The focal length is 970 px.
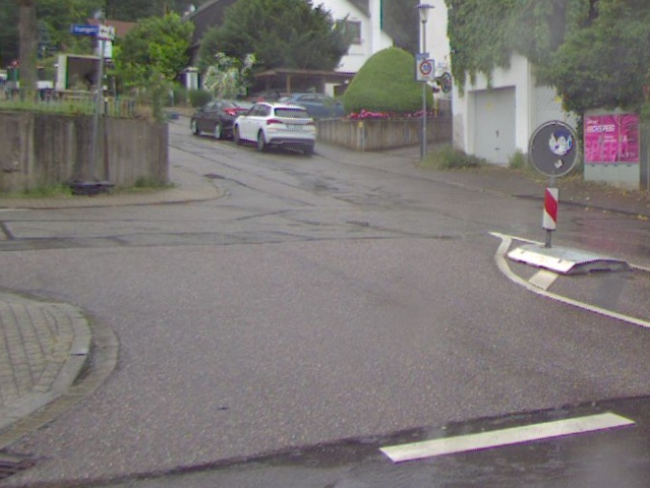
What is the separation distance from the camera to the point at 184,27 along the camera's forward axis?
65.5 meters

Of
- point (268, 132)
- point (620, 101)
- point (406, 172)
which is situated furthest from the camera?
point (268, 132)

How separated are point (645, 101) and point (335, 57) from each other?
135ft

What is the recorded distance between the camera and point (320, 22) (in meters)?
50.7

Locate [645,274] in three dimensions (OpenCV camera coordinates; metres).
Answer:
(3.05, 0.31, 8.95)

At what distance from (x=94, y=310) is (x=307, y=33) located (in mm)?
44395

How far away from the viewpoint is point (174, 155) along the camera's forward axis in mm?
25261

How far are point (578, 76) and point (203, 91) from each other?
1555 inches

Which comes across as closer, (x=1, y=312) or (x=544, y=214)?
(x=1, y=312)

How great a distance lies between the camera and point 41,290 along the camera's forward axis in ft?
29.2

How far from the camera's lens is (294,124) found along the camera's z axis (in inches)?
1241

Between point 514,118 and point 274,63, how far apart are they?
24.2 metres

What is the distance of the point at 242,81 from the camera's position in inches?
2028

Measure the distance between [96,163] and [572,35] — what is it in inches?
423

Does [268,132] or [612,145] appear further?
[268,132]

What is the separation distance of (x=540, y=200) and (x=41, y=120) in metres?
9.67

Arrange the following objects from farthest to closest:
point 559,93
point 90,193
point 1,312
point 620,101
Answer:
point 559,93
point 620,101
point 90,193
point 1,312

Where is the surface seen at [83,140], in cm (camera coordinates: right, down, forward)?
(-430, -186, 1862)

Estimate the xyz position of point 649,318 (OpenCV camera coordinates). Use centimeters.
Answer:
(279, 63, 812)

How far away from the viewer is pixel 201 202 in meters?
15.9

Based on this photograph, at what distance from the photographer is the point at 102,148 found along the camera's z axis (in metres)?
19.1

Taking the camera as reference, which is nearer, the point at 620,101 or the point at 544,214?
the point at 544,214

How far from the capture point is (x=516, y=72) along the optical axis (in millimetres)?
25117
